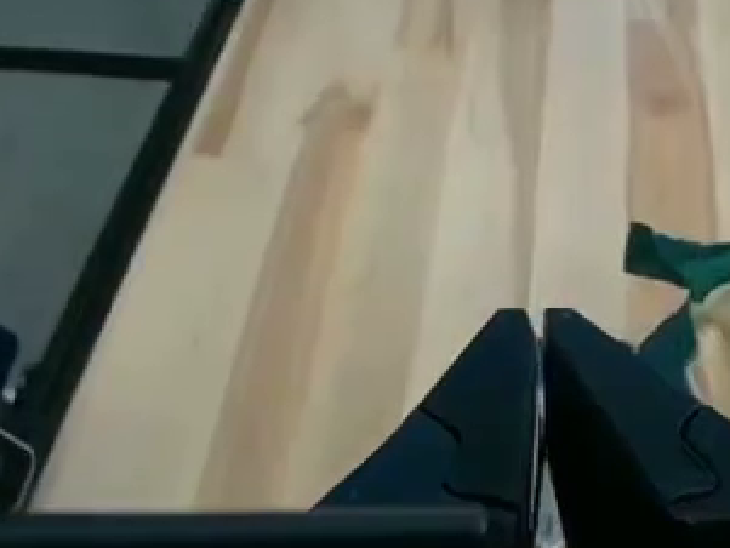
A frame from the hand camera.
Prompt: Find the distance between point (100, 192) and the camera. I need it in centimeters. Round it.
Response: 42 cm

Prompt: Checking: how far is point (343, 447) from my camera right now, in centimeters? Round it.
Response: 33 cm

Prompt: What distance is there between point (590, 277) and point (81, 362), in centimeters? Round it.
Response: 23 cm

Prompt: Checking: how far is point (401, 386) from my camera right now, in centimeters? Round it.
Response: 34 cm

